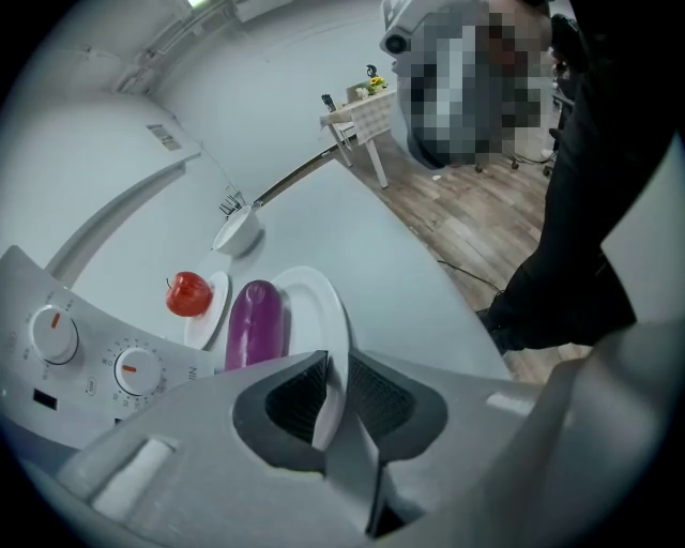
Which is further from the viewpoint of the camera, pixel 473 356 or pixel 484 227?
pixel 484 227

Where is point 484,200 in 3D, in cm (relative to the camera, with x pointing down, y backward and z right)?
(-52.8, -92.8, 108.1)

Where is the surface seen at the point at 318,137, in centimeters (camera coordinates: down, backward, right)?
(-240.2, -242.2, -40.2)

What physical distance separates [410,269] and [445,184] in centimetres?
153.8

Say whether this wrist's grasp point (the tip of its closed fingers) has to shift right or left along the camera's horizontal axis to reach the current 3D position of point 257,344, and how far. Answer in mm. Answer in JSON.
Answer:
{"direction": "left", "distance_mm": 78}

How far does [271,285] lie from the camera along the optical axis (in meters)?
0.151

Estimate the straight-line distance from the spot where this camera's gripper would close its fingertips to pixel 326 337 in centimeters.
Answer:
2.5

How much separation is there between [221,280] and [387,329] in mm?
290

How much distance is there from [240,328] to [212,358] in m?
0.085

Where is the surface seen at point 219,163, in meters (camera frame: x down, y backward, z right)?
(-1.950, -2.205, -2.186)

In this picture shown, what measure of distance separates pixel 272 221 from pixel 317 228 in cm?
13.9

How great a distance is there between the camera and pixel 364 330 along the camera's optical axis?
0.117m

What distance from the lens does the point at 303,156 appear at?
2596 mm

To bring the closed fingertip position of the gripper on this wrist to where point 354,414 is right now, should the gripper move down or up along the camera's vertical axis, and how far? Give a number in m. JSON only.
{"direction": "down", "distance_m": 0.057}

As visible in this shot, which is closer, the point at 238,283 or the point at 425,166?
the point at 425,166

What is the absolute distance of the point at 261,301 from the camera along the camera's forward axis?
0.454 ft

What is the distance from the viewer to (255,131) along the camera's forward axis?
204.9 centimetres

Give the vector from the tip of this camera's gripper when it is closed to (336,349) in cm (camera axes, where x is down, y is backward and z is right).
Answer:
(0.8, -0.9, -1.1)

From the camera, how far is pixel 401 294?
0.118m

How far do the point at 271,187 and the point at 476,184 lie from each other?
320.0cm

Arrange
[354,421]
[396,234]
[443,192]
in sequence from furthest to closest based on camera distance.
[443,192], [396,234], [354,421]

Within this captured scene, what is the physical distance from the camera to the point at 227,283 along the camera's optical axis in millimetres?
234

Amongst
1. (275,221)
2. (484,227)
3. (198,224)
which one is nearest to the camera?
(275,221)

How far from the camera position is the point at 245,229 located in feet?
0.805

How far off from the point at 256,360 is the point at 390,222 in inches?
7.09

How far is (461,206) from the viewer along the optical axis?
3.259 feet
